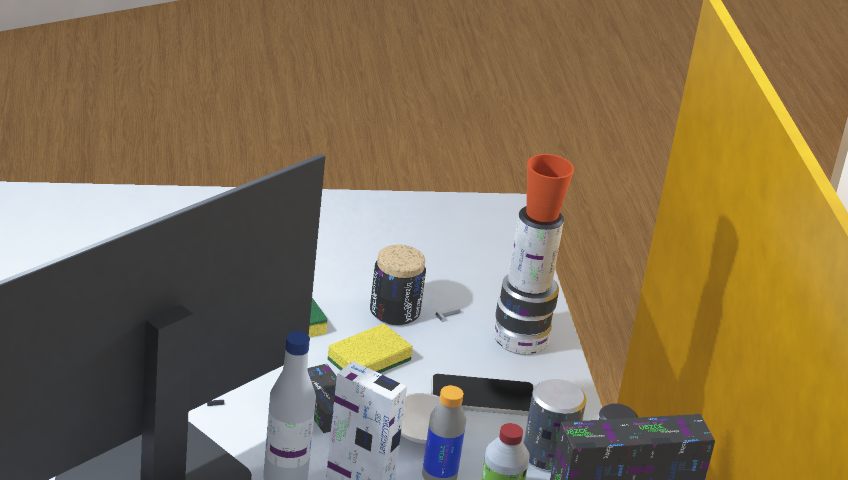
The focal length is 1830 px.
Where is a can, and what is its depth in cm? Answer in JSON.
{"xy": [548, 418], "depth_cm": 247.1}
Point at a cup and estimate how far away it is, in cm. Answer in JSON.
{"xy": [547, 186], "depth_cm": 259.1}
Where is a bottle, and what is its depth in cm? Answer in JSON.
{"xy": [291, 415], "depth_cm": 235.8}
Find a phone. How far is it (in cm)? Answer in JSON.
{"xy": [488, 393], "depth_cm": 264.1}
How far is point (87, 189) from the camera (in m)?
2.992
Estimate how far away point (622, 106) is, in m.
5.177
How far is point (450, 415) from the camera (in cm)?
241.3
